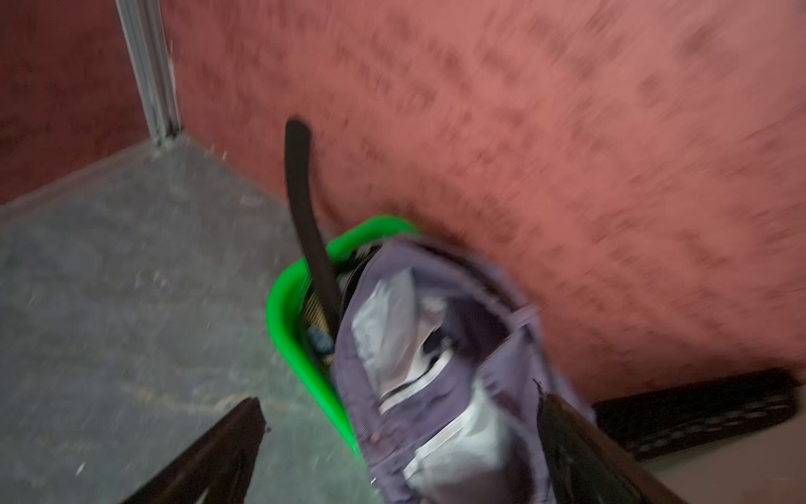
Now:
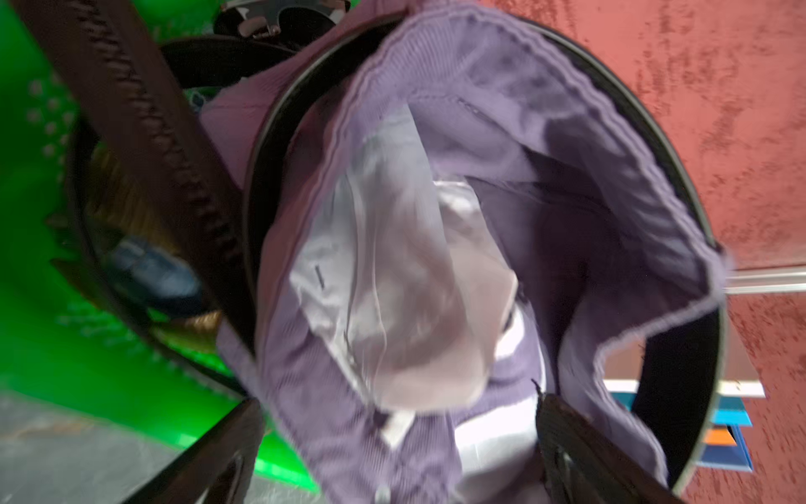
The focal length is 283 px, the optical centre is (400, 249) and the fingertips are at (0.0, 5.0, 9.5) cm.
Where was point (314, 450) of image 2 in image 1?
[348, 399]
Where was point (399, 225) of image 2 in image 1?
[395, 314]
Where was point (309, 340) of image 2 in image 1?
[356, 356]
